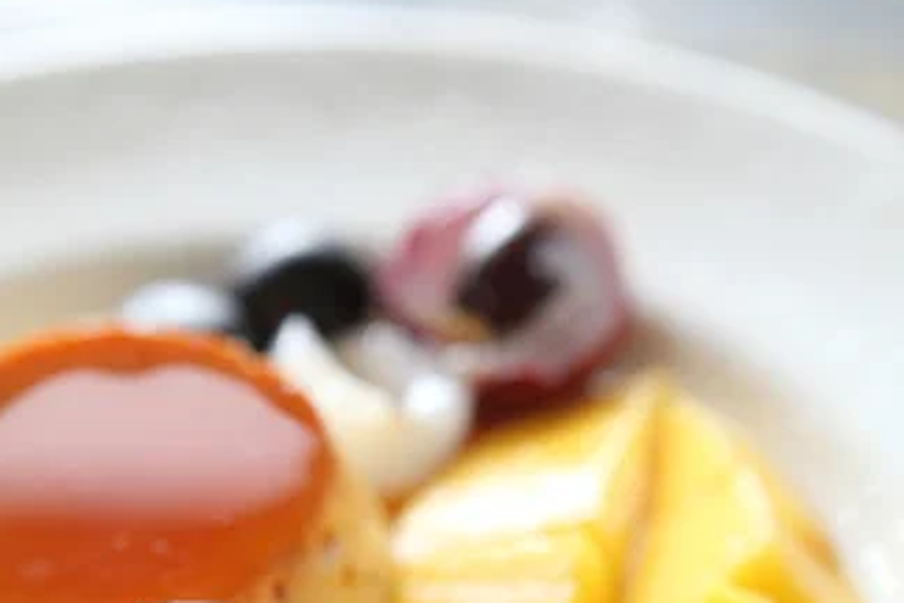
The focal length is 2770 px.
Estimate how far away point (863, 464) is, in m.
0.355
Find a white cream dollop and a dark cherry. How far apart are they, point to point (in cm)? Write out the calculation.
White cream dollop: pixel (378, 400), depth ≈ 36.5 cm
Dark cherry: pixel (511, 291), depth ≈ 37.1 cm
Gap across the image ≈ 2.3 cm
Depth gap = 37.1 − 36.5 = 0.6 cm
Total distance = √(gap across the image² + depth gap²) = √(2.3² + 0.6²) = 2.4 cm
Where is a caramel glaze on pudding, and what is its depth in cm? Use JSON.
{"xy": [110, 506], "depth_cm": 32.1}
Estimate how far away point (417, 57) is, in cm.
40.4
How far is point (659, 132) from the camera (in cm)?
39.3
